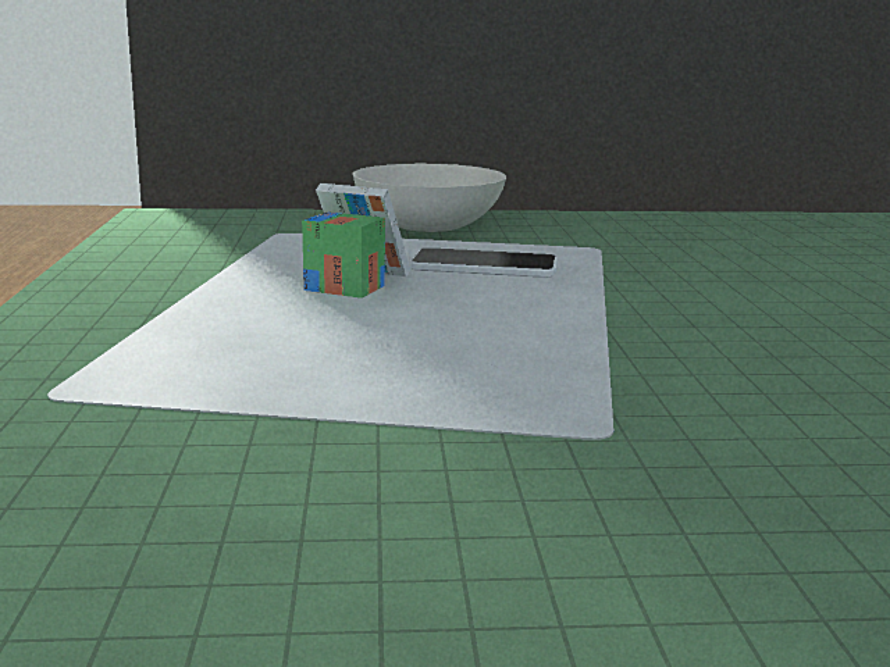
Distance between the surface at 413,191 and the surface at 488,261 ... 15.7 cm
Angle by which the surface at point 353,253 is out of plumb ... 0°
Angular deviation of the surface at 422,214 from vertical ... 39°
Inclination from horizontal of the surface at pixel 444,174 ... 71°
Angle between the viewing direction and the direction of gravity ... 72°
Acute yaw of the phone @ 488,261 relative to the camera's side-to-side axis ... 9°
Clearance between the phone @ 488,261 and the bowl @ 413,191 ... 7.9 cm
